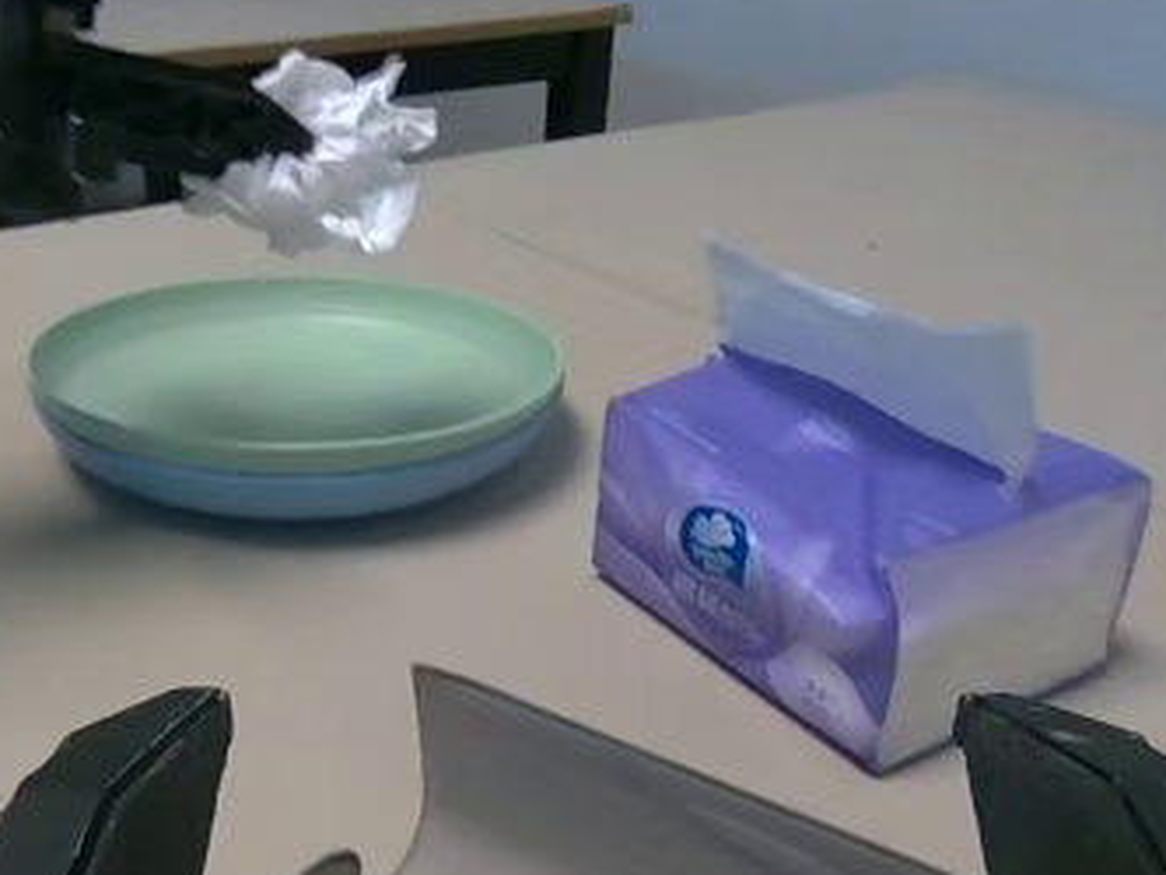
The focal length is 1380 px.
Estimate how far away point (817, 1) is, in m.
1.575
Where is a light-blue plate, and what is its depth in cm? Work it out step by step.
Pixel: (260, 467)
Opposite edges: (33, 400), (558, 400)
Apparent size = 558 - 33 = 525 px
Physical size ≈ 17.1 cm
Distance = focal length × physical size / apparent size = 1380 × 17.1 / 525 = 44.9 cm
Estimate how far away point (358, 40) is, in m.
1.333
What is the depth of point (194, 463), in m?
0.424
